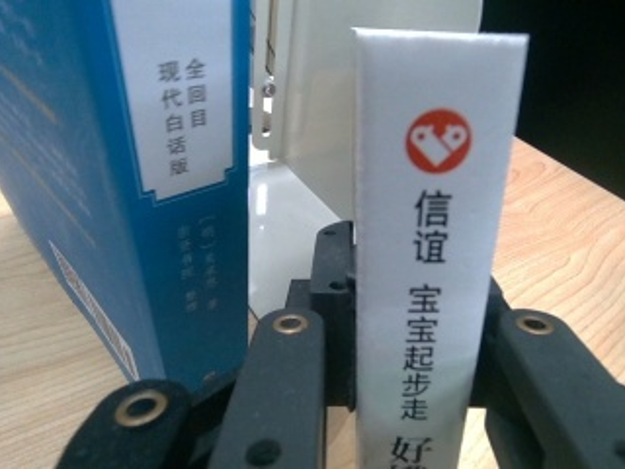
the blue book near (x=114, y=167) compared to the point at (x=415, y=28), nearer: blue book near (x=114, y=167)
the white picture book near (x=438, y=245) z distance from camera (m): 0.059
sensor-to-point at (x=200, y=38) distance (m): 0.072
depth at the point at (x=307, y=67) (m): 0.262
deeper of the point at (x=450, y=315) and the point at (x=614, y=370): point at (x=614, y=370)
